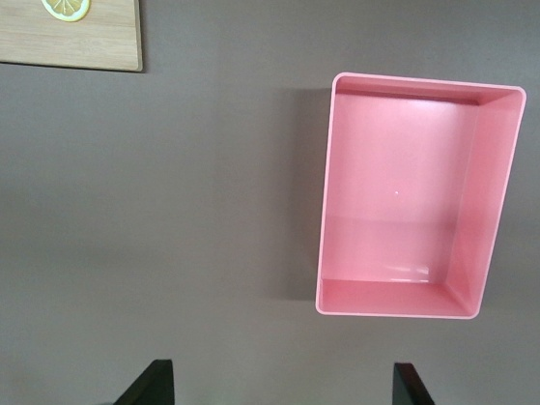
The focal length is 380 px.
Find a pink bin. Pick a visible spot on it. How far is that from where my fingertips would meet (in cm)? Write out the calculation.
Where the fingertips would meet: at (286, 369), depth ≈ 16.4 cm
Pink bin: at (421, 149), depth ≈ 56.8 cm
Ahead = object depth - fingertip depth = 56.8 - 16.4 = 40.4 cm
Right of the fingertips ≈ 17.8 cm
Down from the fingertips ≈ -18.8 cm
Straight-line distance = √(ahead² + right² + down²) = √(40.4² + 17.8² + (-18.8)²) = 48.0 cm
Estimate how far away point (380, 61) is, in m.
0.528
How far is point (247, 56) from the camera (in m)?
0.519
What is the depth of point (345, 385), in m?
0.691
